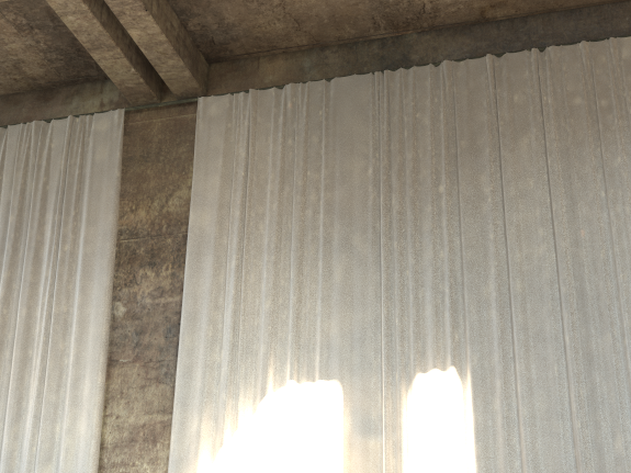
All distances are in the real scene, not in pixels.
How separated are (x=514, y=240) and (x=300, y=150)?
10.3 feet

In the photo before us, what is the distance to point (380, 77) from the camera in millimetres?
12910

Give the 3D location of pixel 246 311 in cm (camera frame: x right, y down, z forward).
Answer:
(-84, 92, 1197)

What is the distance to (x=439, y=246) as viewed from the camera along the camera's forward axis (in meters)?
11.6

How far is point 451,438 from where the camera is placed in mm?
10488

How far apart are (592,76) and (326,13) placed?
11.8ft

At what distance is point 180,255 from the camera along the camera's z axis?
1280 cm

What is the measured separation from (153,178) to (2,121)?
2.77 meters

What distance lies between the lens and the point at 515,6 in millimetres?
12733

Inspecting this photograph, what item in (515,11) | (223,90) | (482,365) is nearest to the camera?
(482,365)

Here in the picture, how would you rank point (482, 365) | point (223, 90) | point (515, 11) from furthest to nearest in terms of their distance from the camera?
point (223, 90) > point (515, 11) > point (482, 365)

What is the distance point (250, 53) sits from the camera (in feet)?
45.3

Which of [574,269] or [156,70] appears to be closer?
[574,269]

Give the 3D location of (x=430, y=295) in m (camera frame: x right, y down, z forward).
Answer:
(1.36, 0.70, 11.31)

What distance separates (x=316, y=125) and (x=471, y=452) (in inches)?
191

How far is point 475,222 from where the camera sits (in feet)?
38.0

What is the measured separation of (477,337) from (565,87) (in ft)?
11.4

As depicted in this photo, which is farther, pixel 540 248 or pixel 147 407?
pixel 147 407

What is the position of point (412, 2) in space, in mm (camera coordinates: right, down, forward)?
(1272, -3047, 12760)

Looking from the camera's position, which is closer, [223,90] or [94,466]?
[94,466]

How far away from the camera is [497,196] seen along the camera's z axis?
11.7 m

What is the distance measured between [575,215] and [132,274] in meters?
5.75

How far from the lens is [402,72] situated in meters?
12.8
